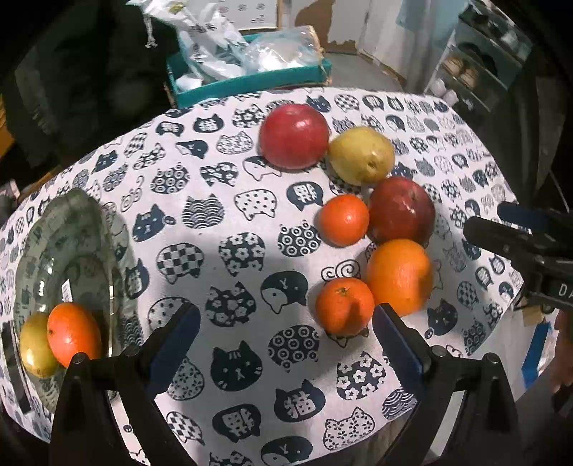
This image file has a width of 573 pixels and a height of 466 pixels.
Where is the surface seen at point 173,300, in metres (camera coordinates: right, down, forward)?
(-0.086, 0.046, 0.150)

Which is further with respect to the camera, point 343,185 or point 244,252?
point 343,185

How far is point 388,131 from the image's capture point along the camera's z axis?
27.9 cm

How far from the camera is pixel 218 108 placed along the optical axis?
0.24 m

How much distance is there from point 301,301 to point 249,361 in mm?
65

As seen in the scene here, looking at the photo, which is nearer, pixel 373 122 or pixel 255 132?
pixel 255 132

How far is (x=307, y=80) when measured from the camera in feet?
1.28

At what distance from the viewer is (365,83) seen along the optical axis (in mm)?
1028

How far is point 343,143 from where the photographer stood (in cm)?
19.1

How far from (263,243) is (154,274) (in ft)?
0.32

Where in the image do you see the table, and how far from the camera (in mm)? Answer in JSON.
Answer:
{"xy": [221, 258], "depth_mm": 178}

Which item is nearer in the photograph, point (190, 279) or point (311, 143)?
point (190, 279)

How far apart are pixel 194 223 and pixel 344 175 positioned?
150 millimetres

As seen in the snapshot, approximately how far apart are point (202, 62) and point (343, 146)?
396mm

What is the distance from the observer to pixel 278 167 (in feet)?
0.75

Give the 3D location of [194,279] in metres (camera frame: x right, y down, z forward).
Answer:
(-0.071, 0.030, 0.162)

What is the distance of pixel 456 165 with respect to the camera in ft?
0.90

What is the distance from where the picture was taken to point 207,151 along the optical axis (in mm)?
224

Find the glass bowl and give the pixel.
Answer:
(77, 239)

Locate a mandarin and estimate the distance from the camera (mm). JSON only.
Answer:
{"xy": [343, 304], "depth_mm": 143}
